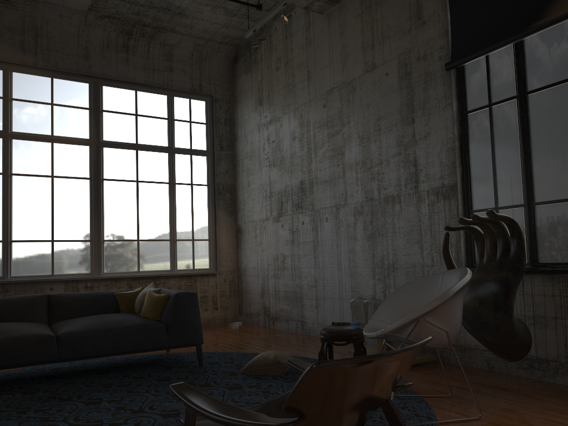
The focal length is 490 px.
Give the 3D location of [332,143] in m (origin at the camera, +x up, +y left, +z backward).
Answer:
(1.20, -0.68, -6.92)

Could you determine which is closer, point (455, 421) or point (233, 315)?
point (455, 421)

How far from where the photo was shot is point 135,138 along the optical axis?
8.66 meters

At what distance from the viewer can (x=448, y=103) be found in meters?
5.22

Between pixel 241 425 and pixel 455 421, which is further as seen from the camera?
pixel 455 421

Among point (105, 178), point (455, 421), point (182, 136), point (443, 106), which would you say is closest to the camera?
point (455, 421)

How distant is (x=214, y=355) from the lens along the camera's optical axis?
19.8 feet

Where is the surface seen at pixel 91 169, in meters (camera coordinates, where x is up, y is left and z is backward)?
(0.99, 3.21, -8.22)

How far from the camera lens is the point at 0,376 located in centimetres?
523

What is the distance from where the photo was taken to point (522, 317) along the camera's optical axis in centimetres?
449

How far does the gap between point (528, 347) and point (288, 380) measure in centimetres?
211

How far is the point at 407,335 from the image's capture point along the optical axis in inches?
133

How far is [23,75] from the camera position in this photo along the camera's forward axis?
25.6ft

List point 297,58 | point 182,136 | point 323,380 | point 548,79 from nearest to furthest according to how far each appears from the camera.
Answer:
1. point 323,380
2. point 548,79
3. point 297,58
4. point 182,136

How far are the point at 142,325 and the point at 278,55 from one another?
202 inches

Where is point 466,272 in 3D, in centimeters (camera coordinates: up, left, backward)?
(-31, -130, -349)

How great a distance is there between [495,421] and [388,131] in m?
3.65

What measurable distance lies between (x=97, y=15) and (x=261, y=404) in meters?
7.66

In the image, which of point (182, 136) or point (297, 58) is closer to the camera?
point (297, 58)

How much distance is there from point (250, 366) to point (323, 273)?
2.49 meters

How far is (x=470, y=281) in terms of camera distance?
14.2 ft

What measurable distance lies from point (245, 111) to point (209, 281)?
128 inches

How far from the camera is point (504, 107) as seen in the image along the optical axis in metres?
4.78
